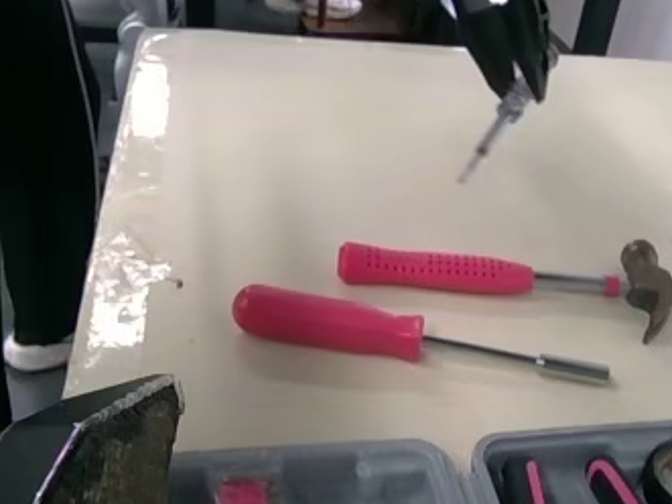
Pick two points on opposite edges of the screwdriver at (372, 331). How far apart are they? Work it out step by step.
Actual size ≈ 17.4 cm
Edge pixels: (233, 306), (610, 376)
Size in the image = √((610 - 233)² + (376 - 306)²) = 383 px
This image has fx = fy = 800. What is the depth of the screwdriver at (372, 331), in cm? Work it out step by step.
Depth = focal length · actual size / size in the image = 800 · 17.4 / 383 = 36.3 cm
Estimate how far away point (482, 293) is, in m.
0.41
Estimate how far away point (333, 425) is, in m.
0.32
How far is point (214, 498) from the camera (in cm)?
26.8
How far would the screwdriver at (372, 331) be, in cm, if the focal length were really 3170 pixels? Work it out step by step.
Depth = focal length · actual size / size in the image = 3170 · 17.4 / 383 = 144.0 cm
